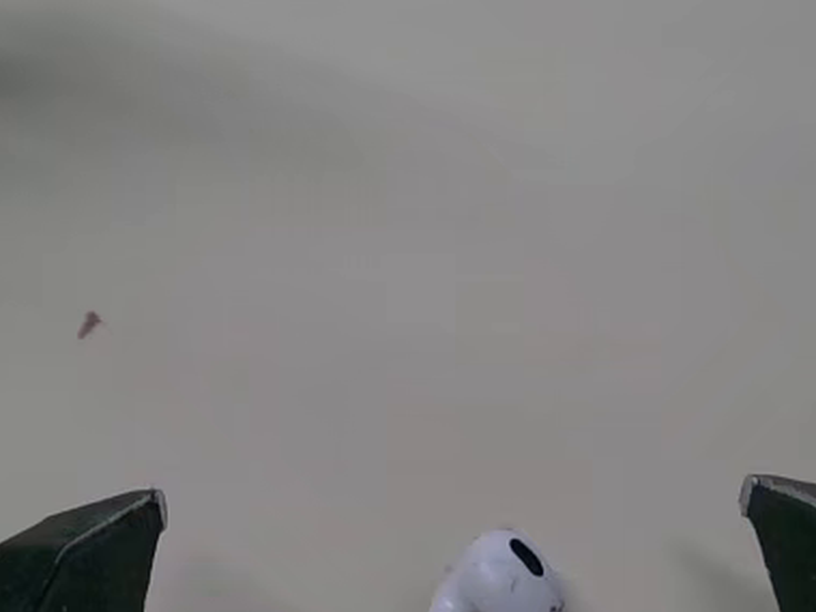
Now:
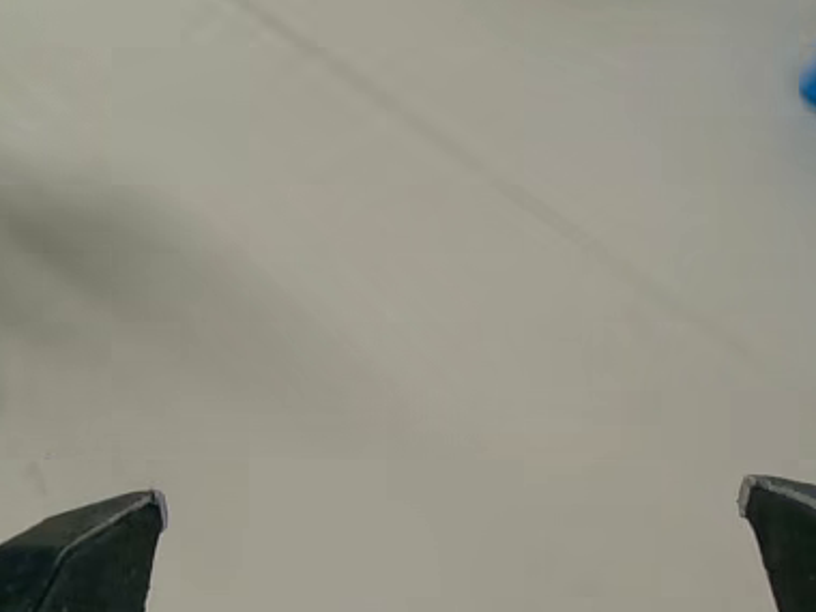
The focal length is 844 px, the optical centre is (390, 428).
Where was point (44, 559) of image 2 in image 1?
on the gripper
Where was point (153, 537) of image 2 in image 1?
on the gripper
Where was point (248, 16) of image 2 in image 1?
out of view
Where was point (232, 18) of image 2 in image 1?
out of view
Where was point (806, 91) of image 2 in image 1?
out of view
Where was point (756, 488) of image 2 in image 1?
on the gripper
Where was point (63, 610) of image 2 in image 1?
on the gripper
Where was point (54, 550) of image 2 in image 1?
on the gripper
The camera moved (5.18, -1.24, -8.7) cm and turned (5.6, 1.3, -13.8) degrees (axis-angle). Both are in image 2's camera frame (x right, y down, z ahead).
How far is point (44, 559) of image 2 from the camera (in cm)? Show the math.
Match in image 1: it moves with the camera, so can't triangulate
Estimated depth ≈ 7.5 cm
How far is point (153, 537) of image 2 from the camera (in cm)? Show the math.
Match in image 1: it moves with the camera, so can't triangulate
Estimated depth ≈ 10.2 cm
